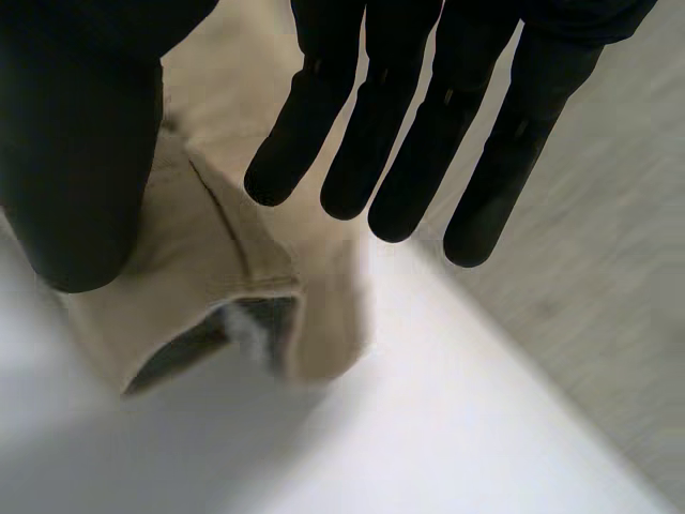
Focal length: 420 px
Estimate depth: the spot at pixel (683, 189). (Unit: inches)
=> ~19.5 in.
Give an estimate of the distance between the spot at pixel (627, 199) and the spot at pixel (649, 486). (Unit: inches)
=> ~13.8 in.
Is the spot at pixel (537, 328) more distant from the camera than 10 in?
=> Yes.
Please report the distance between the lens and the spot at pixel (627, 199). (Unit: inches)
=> ~20.6 in.
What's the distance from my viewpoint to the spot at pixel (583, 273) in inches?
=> ~21.5 in.
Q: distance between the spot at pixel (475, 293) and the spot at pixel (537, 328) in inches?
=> ~3.7 in.
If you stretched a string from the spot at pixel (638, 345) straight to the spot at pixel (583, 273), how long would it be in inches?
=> ~4.1 in.
